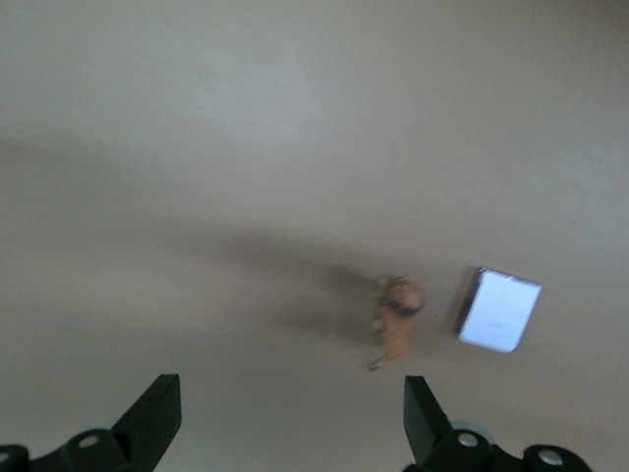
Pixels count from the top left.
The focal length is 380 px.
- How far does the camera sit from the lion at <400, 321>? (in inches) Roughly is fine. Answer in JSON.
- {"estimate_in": 16}
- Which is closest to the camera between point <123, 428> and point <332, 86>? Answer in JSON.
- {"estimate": "point <123, 428>"}
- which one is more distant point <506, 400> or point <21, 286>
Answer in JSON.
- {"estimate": "point <506, 400>"}
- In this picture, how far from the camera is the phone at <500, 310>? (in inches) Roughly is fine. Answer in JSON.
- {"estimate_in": 17}
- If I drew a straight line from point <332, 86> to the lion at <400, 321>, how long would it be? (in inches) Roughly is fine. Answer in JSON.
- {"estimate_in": 10}
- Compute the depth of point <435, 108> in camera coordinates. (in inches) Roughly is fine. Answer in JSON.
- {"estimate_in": 16}
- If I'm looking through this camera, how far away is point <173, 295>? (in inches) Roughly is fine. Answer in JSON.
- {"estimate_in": 16}
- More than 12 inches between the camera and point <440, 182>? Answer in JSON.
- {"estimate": true}
